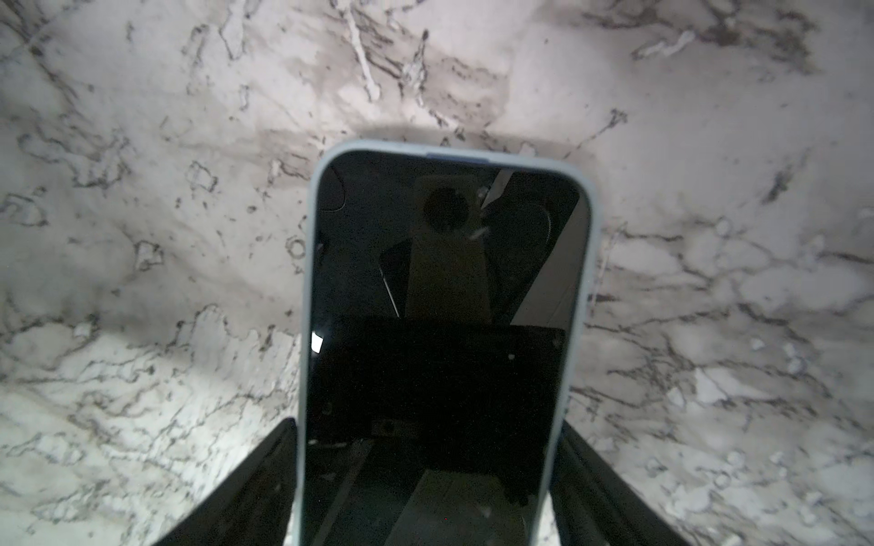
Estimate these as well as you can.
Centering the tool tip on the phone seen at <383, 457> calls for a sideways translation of 0.01 m to the left.
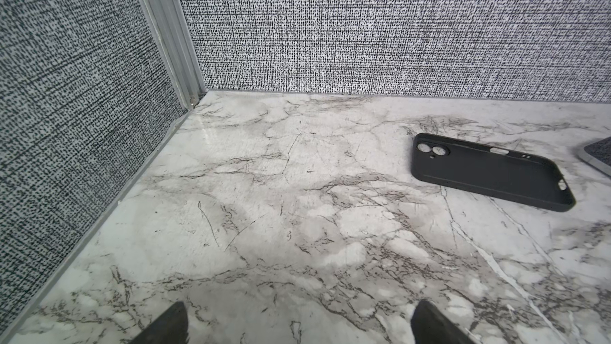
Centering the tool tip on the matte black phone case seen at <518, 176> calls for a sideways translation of 0.25 m to the right.
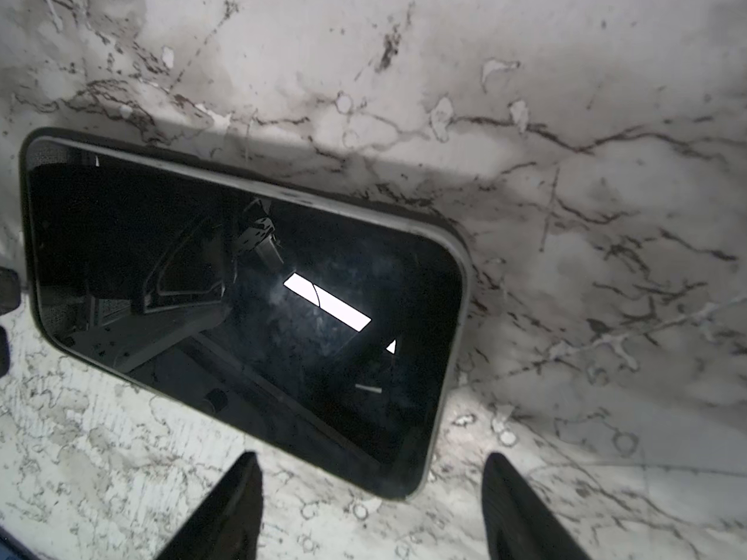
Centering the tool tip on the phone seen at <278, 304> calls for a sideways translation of 0.03 m to the left.
